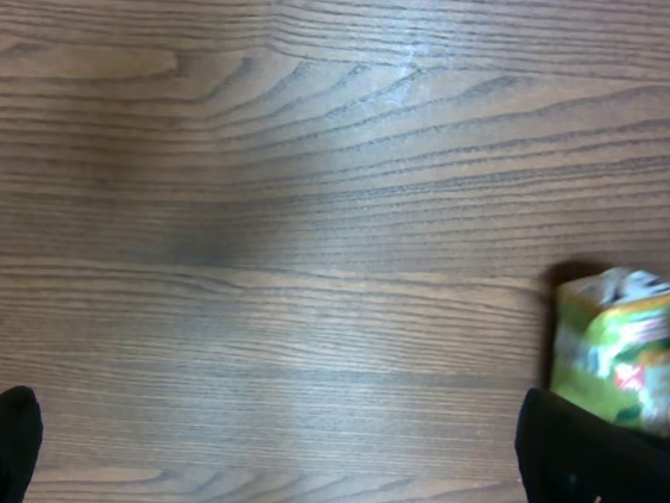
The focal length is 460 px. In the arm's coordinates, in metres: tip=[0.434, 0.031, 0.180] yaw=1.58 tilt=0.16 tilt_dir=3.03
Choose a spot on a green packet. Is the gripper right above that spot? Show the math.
Green packet: pixel (623, 364)
Spot straight below the gripper: (265, 215)
Offset right in the image ≈ 0.212 m
Offset up in the image ≈ -0.079 m
Image right, in the arm's axes = (cos(yaw), sin(yaw)) = (cos(1.58), sin(1.58)) = (-0.009, 1.000)
Image up, in the arm's axes = (-sin(yaw), cos(yaw)) = (-1.000, -0.009)
Move = offset right × image right + offset up × image up = 0.212 × (-0.009, 1.000) + (-0.079) × (-1.000, -0.009) = (0.077, 0.213) m
Target = tip + move = (0.434, 0.031) + (0.077, 0.213) = (0.511, 0.244) m
Length of the move = √(0.077² + 0.213²) = 0.226 m
Lined up (within 0.02 m)? 0.226 ≥ 0.02, so no
